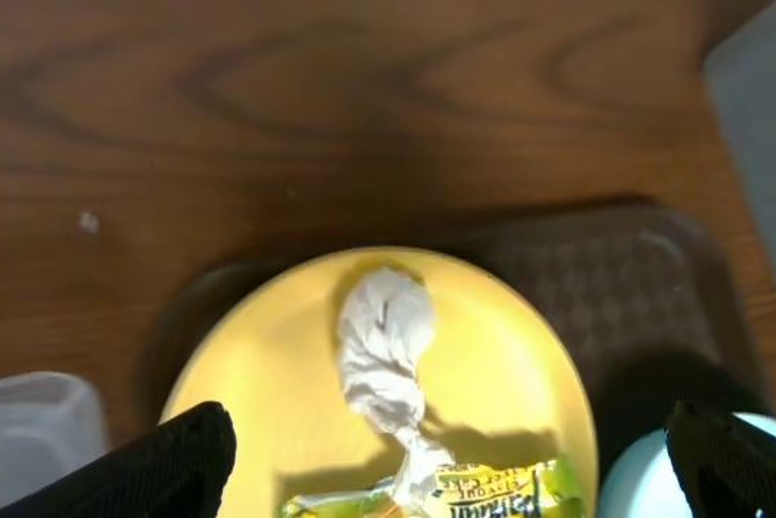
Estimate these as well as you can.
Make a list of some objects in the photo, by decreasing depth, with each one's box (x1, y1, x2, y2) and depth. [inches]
- dark brown tray: [142, 203, 769, 475]; 10.3 in
- yellow plate: [162, 247, 596, 518]; 9.0 in
- crumpled white tissue: [338, 268, 454, 508]; 7.9 in

